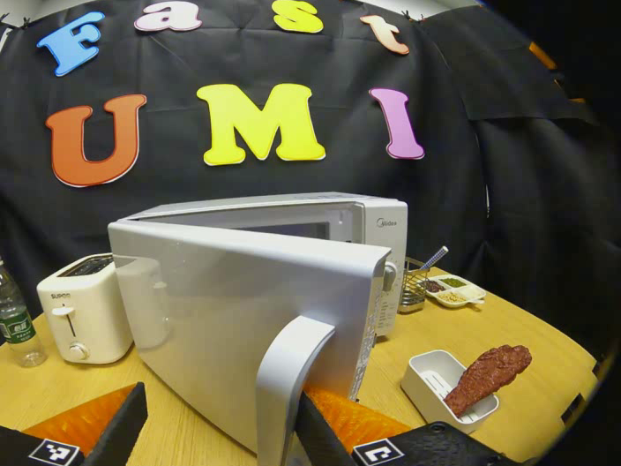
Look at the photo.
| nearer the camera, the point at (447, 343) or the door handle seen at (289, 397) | door handle seen at (289, 397) |
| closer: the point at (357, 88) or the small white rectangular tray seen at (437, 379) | small white rectangular tray seen at (437, 379) |
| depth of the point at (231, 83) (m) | 0.68 |
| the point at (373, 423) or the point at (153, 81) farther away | point at (153, 81) |
